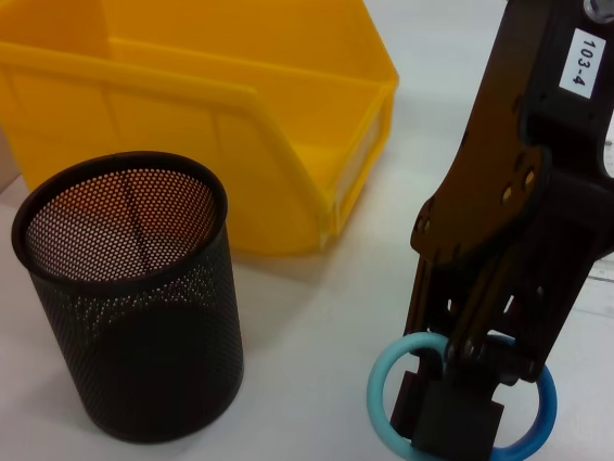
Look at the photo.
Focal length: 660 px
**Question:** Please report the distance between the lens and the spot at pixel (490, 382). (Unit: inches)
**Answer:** 7.4 inches.

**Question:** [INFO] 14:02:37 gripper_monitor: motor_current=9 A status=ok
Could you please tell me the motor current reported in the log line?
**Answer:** The log line reports a motor current of 9 A.

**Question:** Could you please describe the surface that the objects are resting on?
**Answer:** A plain white surface.

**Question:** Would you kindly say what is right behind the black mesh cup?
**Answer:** A yellow plastic bin.

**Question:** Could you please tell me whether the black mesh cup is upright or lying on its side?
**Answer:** It is upright.

